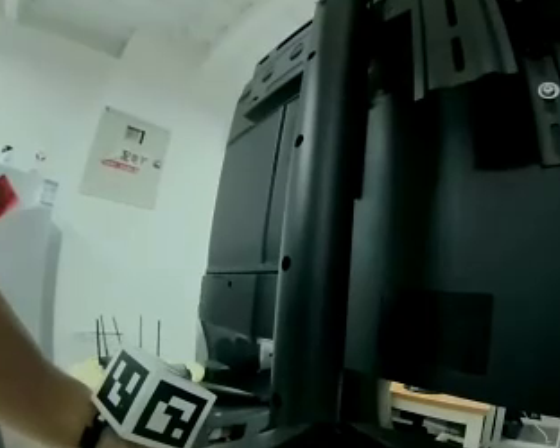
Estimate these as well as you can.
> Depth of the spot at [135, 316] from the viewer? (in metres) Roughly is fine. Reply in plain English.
Estimated at 1.7 m.
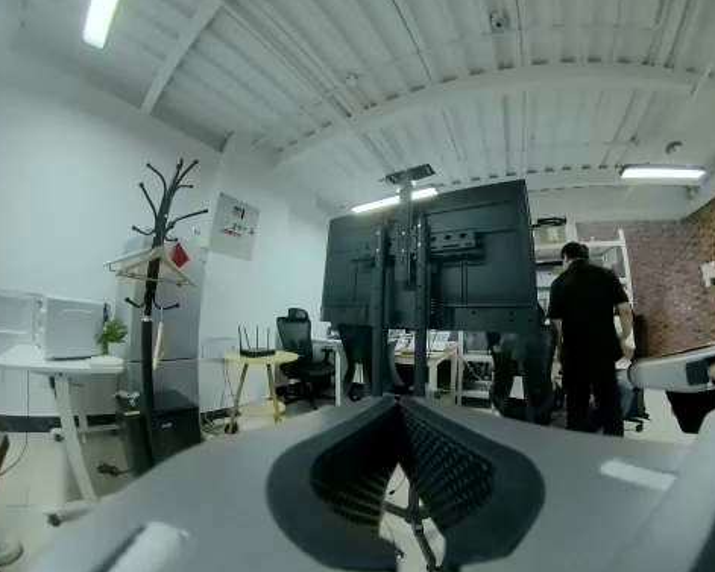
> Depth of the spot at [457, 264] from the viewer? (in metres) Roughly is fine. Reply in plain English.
Estimated at 1.0 m.
